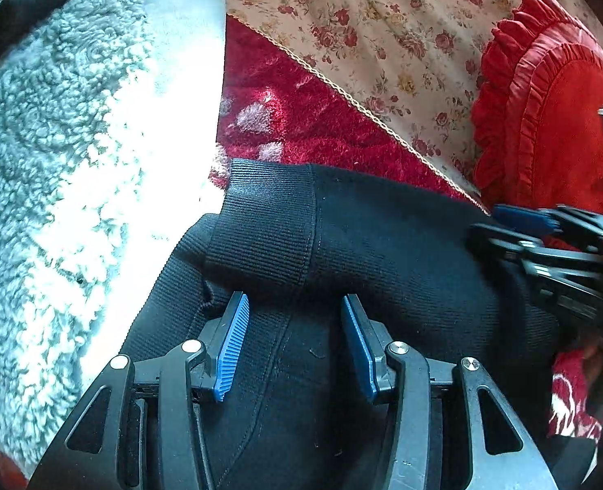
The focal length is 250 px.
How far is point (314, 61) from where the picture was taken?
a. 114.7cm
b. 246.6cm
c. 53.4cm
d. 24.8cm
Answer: d. 24.8cm
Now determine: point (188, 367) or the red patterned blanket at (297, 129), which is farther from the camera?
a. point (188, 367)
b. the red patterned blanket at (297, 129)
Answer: b. the red patterned blanket at (297, 129)
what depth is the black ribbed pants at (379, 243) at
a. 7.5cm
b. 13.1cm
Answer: b. 13.1cm
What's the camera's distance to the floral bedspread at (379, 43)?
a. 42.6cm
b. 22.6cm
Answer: b. 22.6cm
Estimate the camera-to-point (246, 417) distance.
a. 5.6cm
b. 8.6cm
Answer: b. 8.6cm
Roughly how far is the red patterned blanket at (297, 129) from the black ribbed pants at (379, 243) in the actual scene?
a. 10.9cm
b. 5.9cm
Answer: a. 10.9cm
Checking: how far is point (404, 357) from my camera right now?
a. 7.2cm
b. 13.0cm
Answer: a. 7.2cm
